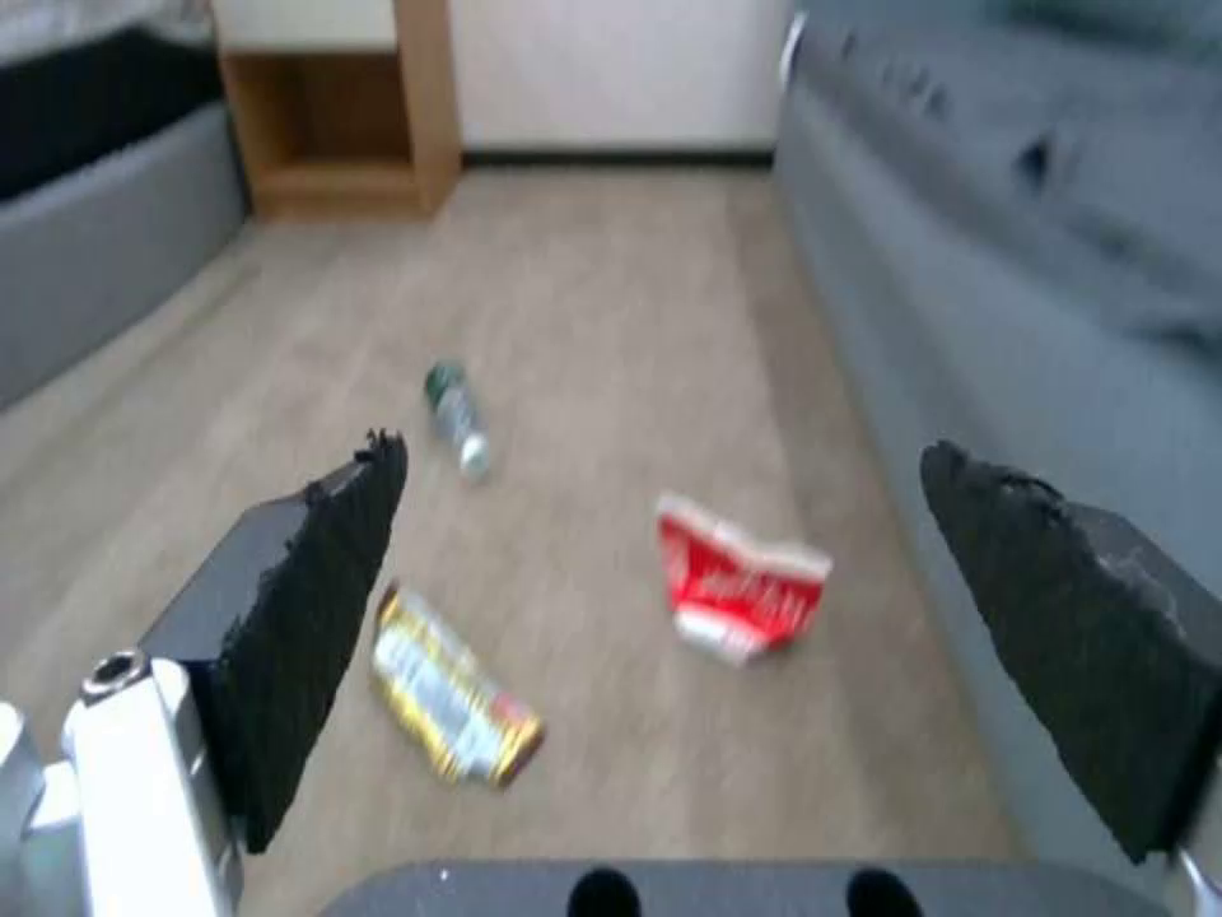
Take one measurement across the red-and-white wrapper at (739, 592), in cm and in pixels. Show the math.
Actual span ≈ 14.3 cm
Edges: (665, 563), (811, 621)
Apparent span = √((811 − 665)² + (621 − 563)²) = 157 px
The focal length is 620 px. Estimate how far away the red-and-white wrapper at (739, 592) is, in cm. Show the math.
Depth = focal length × actual span / apparent span = 620 × 14.3 / 157 = 56.5 cm
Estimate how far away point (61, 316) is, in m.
0.94
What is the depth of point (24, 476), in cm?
77.9
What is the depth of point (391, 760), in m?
0.52
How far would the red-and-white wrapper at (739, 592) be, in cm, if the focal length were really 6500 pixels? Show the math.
Depth = focal length × actual span / apparent span = 6500 × 14.3 / 157 = 592.0 cm
